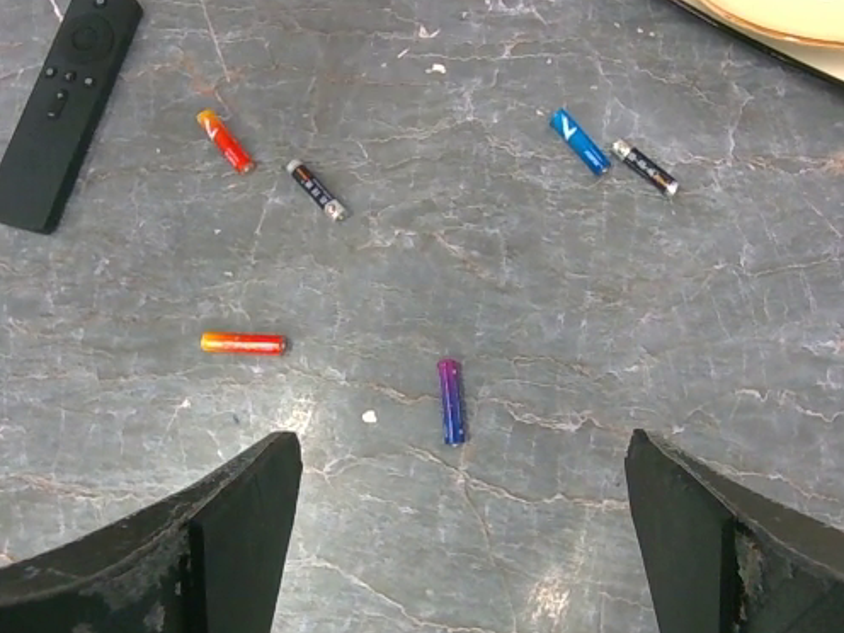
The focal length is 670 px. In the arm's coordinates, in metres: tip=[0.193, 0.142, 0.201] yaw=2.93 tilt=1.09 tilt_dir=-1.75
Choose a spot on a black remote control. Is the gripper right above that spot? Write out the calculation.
Black remote control: pixel (43, 157)
Where the gripper would land: (487, 481)
Offset right in the picture: about -0.245 m
Offset up in the picture: about 0.180 m
Picture right, in the arm's axes = (cos(yaw), sin(yaw)) = (cos(2.93), sin(2.93)) = (-0.978, 0.210)
Picture up, in the arm's axes = (-sin(yaw), cos(yaw)) = (-0.210, -0.978)
Move = offset right * picture right + offset up * picture up = -0.245 * (-0.978, 0.210) + 0.180 * (-0.210, -0.978) = (0.202, -0.227) m
Target = tip + move = (0.193, 0.142) + (0.202, -0.227) = (0.395, -0.085) m
Distance to move = sqrt(0.202^2 + (-0.227)^2) = 0.304 m
Lined up (within 0.02 m)? 0.304 >= 0.02, so no
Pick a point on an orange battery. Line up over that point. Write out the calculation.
Orange battery: pixel (213, 126)
Where the gripper would land: (487, 481)
Offset right in the picture: about -0.148 m
Offset up in the picture: about 0.195 m
Picture right, in the arm's axes = (cos(yaw), sin(yaw)) = (cos(2.93), sin(2.93)) = (-0.978, 0.210)
Picture up, in the arm's axes = (-sin(yaw), cos(yaw)) = (-0.210, -0.978)
Move = offset right * picture right + offset up * picture up = -0.148 * (-0.978, 0.210) + 0.195 * (-0.210, -0.978) = (0.104, -0.222) m
Target = tip + move = (0.193, 0.142) + (0.104, -0.222) = (0.297, -0.080) m
Distance to move = sqrt(0.104^2 + (-0.222)^2) = 0.245 m
Lined up before moving (within 0.02 m)? 0.245 >= 0.02, so no
